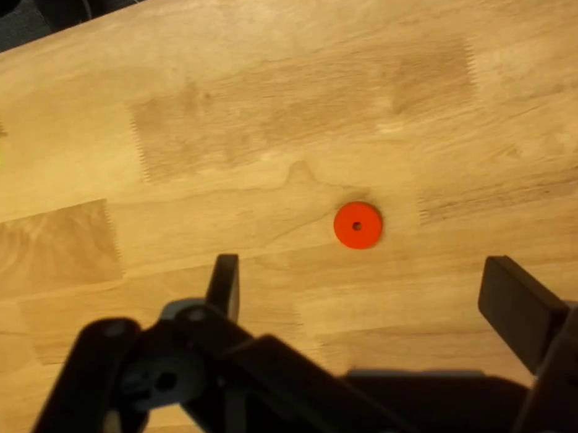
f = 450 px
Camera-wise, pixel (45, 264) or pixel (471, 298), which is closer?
pixel (471, 298)
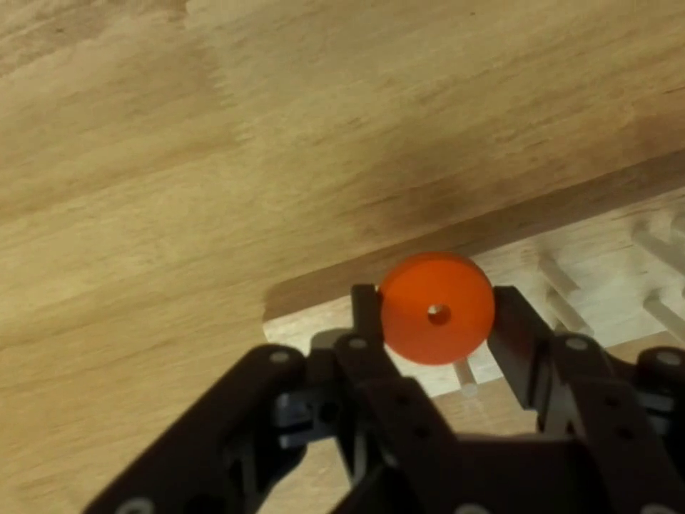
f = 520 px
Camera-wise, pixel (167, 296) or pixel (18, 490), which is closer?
pixel (167, 296)
